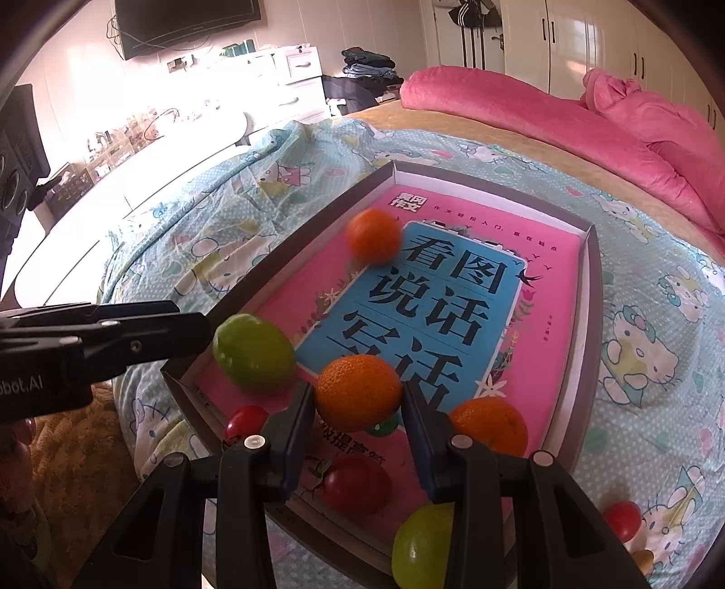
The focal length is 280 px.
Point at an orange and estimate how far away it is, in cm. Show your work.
Position in the image: (358, 391)
Endpoints: (315, 399), (401, 385)
Span in pixels = √((401 - 315)² + (399 - 385)²) = 87 px
Actual span ≈ 3.5 cm
Depth = focal length · actual span / span in pixels = 280 · 3.5 / 87 = 11.3 cm
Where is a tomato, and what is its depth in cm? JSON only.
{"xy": [356, 485], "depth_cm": 10.3}
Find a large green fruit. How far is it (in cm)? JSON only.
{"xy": [253, 350], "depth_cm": 14.3}
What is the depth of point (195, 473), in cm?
6.3
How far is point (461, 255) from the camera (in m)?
0.211
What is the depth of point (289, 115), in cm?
106.1
